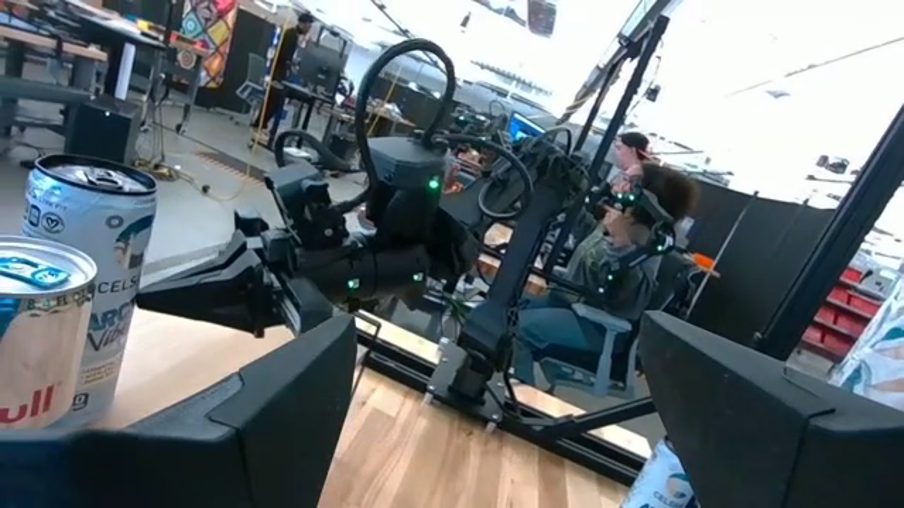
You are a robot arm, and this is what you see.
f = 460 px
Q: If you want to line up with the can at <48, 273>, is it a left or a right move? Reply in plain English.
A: I'm going with left.
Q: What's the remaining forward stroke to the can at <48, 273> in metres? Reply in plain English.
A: It's 0.080 m.
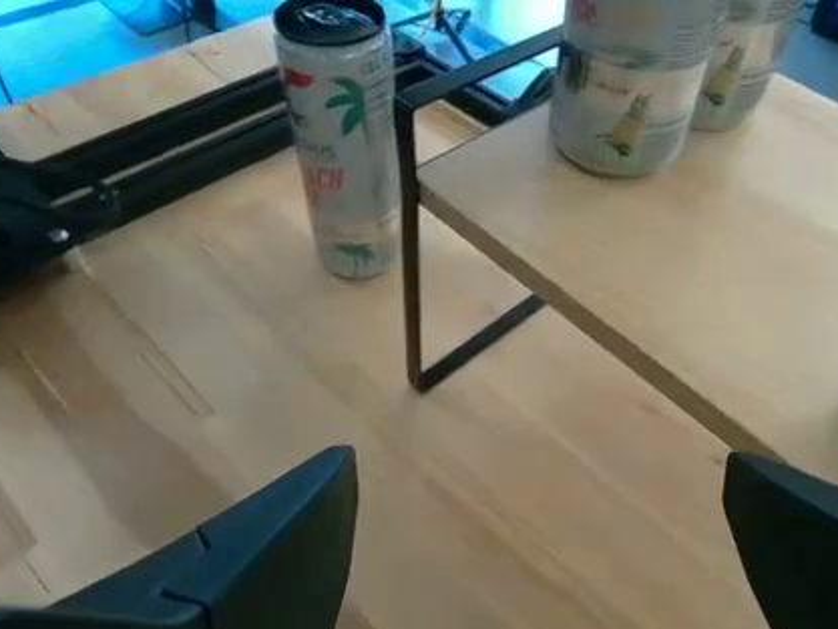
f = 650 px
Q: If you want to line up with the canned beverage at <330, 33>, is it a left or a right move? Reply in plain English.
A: I'm going with left.
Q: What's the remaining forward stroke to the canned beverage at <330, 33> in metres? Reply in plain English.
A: It's 0.247 m.
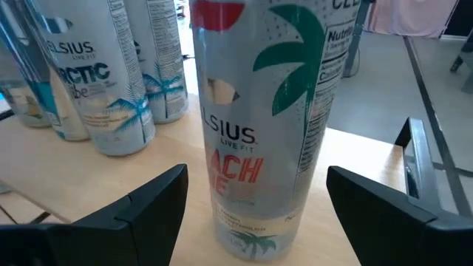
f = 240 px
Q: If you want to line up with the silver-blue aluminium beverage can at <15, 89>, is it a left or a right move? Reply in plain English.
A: I'm going with left.
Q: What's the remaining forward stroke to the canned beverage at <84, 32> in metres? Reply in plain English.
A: It's 0.070 m.
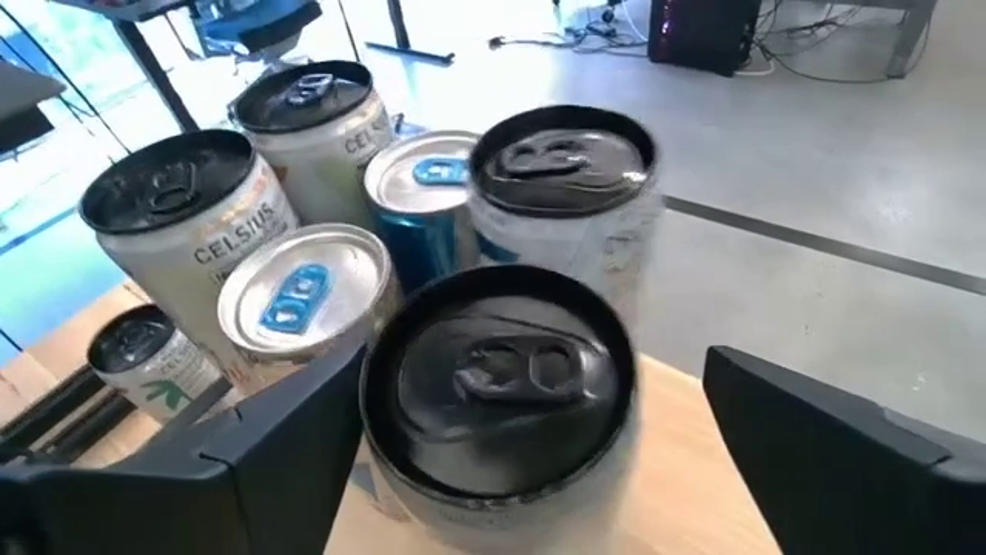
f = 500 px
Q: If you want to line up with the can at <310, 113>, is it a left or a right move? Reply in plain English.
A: I'm going with left.
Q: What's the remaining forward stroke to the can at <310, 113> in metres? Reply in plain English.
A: It's 0.095 m.
